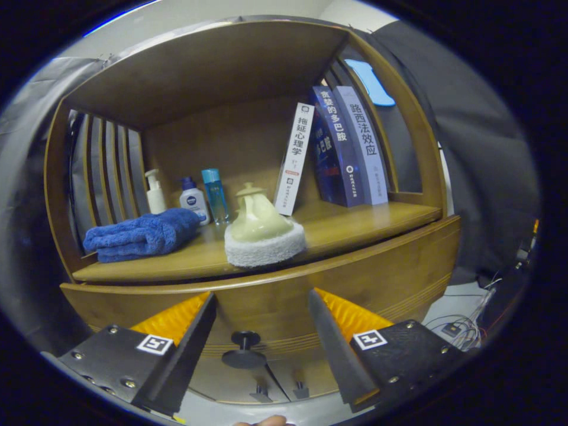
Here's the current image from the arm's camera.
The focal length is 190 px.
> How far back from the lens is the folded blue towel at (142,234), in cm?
About 20.2 centimeters from the camera.
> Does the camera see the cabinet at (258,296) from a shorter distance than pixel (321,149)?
Yes.
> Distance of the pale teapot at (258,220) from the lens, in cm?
The depth is 16.1 centimeters.
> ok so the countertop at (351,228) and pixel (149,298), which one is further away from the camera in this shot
The countertop at (351,228), it's more distant.
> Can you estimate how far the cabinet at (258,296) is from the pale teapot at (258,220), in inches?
Around 2.8 inches, point to point.
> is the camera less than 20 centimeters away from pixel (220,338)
Yes.
